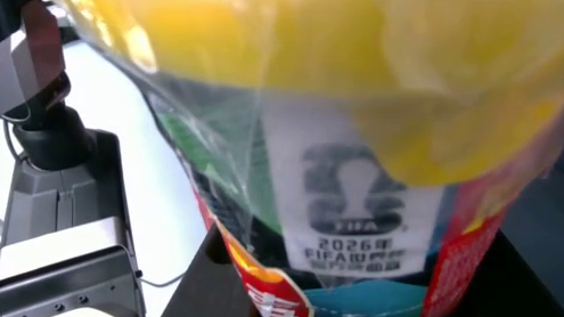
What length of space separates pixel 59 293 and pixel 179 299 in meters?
0.468

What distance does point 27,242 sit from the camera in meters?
0.489

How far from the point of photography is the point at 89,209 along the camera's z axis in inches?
20.62

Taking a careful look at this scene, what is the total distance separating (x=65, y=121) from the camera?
546mm

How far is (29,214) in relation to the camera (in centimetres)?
52.4

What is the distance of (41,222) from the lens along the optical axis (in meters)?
0.511

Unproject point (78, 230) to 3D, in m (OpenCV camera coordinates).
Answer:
(-0.259, 0.093, 0.496)

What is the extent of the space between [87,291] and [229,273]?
459mm

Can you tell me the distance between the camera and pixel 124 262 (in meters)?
0.483

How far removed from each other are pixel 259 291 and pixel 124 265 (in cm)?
46.7

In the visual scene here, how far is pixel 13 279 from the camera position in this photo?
455 mm

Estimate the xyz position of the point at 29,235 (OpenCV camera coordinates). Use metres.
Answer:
(-0.320, 0.099, 0.499)

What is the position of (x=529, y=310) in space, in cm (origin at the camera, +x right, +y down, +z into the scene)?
(5.0, 3.1, 7.0)

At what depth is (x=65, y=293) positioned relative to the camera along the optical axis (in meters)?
0.464

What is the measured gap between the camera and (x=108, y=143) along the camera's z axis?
62.3 cm
